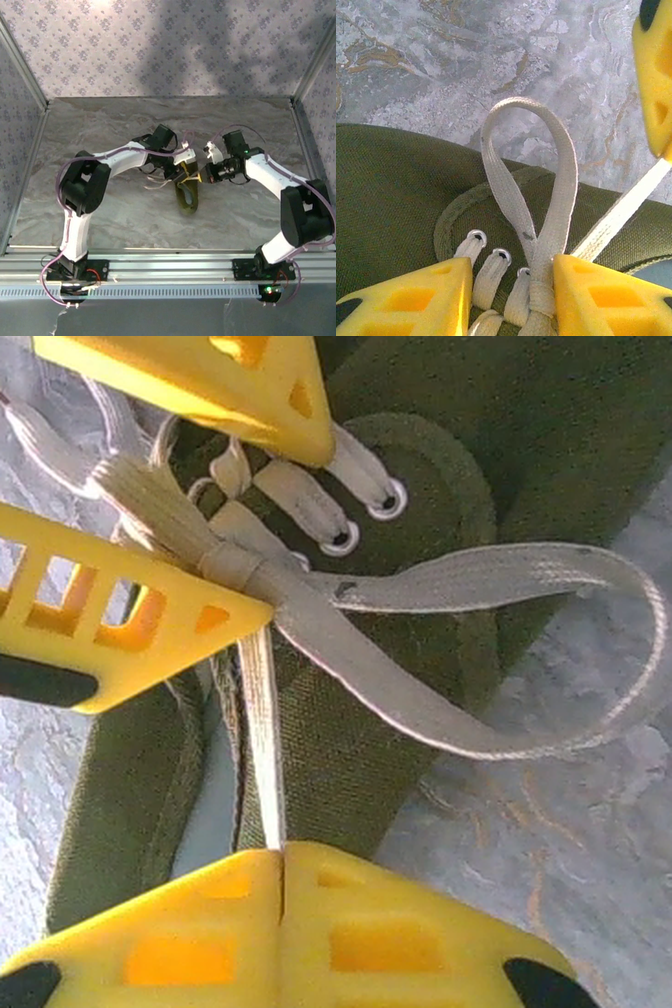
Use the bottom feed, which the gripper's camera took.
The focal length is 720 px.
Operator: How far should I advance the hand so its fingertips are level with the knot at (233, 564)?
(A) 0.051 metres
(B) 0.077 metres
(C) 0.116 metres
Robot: A
